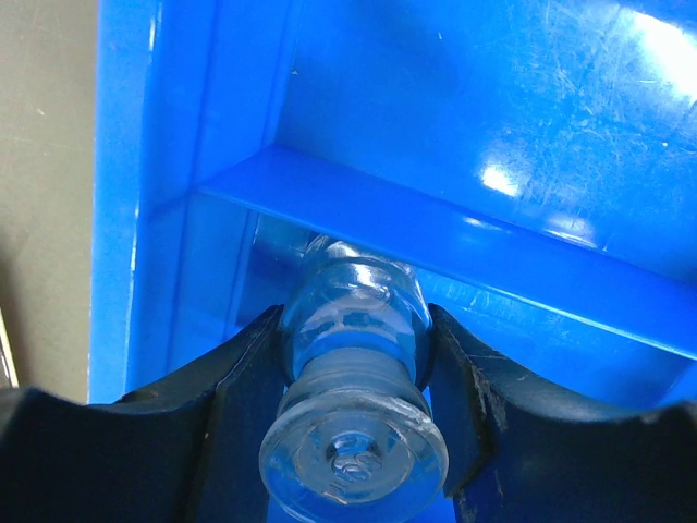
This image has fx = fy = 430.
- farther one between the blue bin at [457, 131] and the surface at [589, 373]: The surface at [589, 373].
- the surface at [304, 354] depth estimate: 3.9 inches.
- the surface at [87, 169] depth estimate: 6.7 inches.
